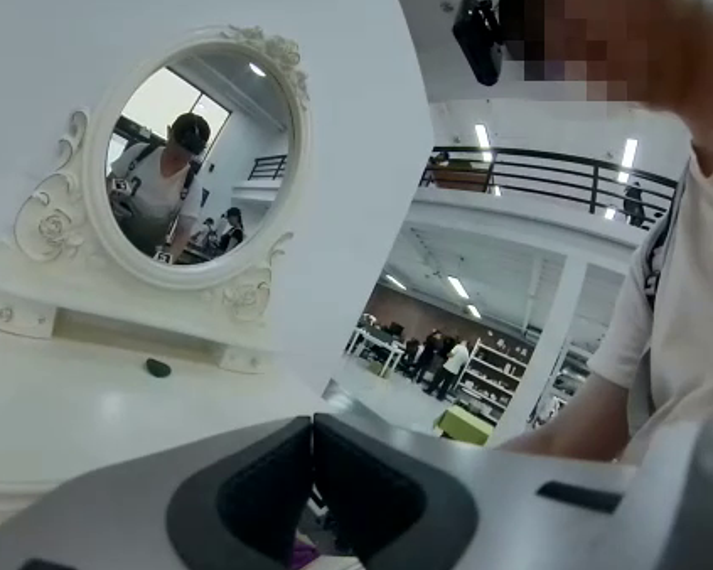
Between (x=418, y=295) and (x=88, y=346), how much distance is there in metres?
5.409

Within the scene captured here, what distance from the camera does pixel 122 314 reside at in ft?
1.176

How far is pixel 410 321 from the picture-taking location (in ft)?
18.421

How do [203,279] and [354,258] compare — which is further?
[354,258]

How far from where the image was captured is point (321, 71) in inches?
24.88

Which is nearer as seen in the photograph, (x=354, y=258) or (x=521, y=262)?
(x=354, y=258)

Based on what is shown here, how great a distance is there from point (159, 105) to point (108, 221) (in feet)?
0.946

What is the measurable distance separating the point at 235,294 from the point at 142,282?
255mm

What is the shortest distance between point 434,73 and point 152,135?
4.718m

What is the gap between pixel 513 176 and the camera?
2992 millimetres

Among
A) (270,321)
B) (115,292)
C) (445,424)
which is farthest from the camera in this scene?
(445,424)

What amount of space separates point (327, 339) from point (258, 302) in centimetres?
44.8

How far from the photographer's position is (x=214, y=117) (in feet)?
1.646

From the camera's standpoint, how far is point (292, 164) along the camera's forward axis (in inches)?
27.35

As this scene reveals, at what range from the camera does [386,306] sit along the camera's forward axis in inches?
225.24

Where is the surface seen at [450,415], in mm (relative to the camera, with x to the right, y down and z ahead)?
(1186, 1569, 2882)

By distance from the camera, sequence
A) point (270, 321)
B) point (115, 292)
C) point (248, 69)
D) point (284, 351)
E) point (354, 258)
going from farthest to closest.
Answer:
point (354, 258) > point (284, 351) > point (270, 321) > point (248, 69) > point (115, 292)

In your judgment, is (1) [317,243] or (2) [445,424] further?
(2) [445,424]

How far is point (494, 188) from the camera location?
10.102 feet

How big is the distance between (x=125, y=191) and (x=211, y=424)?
0.522m

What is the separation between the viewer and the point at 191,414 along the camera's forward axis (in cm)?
35.7

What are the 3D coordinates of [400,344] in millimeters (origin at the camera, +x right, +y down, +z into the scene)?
(966, 1293, 5487)

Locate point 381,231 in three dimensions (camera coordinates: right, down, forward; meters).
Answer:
(0.119, -0.245, 1.171)
